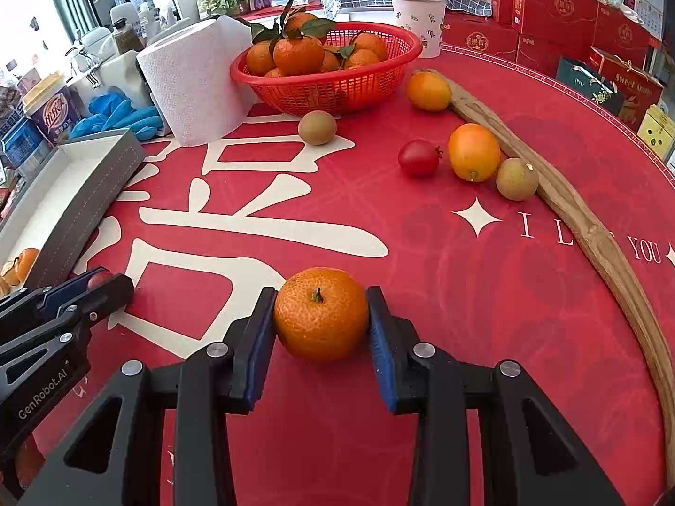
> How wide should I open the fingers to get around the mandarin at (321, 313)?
roughly 3.4cm
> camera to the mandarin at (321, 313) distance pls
About 9.3cm.
